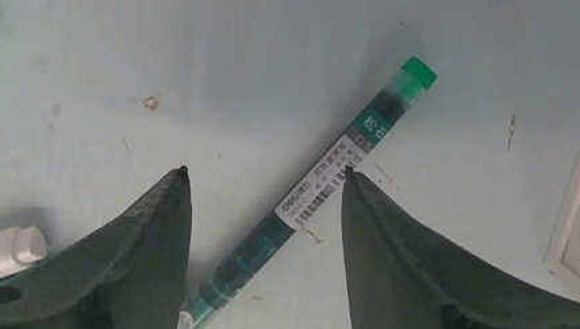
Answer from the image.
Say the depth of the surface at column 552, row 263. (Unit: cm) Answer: It's 18.1 cm away.
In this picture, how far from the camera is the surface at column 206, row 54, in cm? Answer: Estimated at 16.3 cm.
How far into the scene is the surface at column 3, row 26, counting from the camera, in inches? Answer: Approximately 6.2 in.
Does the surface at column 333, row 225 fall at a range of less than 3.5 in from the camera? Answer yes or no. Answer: no
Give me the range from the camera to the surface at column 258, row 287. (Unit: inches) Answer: 7.2 in or so.
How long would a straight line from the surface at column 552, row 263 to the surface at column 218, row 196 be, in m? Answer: ~0.103 m
